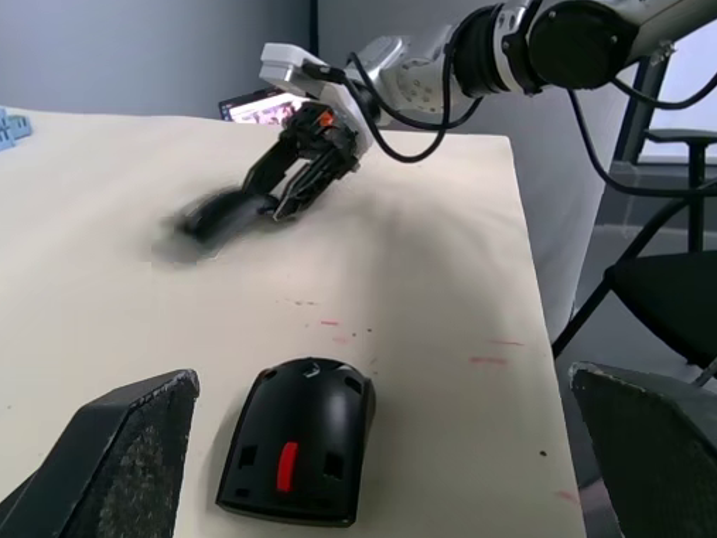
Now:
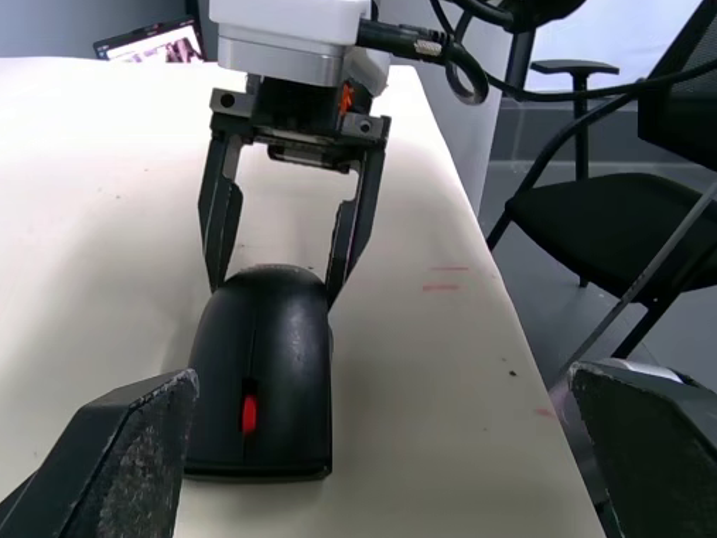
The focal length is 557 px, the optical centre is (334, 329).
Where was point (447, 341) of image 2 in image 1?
[485, 414]
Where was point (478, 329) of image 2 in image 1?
[519, 405]
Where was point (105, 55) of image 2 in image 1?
[227, 114]
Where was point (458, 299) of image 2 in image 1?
[505, 374]
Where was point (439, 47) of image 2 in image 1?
moved
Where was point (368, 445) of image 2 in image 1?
[389, 503]
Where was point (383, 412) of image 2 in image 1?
[410, 475]
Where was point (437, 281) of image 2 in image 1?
[488, 353]
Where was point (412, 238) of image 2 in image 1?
[472, 309]
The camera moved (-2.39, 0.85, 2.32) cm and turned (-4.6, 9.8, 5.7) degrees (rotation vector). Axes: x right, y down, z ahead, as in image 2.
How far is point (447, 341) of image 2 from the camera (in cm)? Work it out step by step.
In image 1: (485, 414)
Lens distortion: small
Corrected for the turn = (485, 414) rotated by (4.6, -9.8, -5.7) degrees = (391, 357)
Shift in x = 391 - 447 = -56 px
Pixels from centre = 391 - 334 = 57 px
Depth = (focal length × move right - pixels from centre × move ahead) / shift = (557 × (-2.39) - 57 × 2.32) / (-56) = (-1331.23 - 132.24) / (-56) = -1463.47 / (-56) = 26.1 cm
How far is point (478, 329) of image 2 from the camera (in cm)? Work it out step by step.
In image 1: (519, 405)
Lens distortion: small
Corrected for the turn = (519, 405) rotated by (4.6, -9.8, -5.7) degrees = (421, 344)
Shift in x = 421 - 478 = -57 px
Pixels from centre = 421 - 334 = 87 px
Depth = (focal length × move right - pixels from centre × move ahead) / shift = (557 × (-2.39) - 87 × 2.32) / (-57) = (-1331.23 - 201.84) / (-57) = -1533.07 / (-57) = 26.9 cm
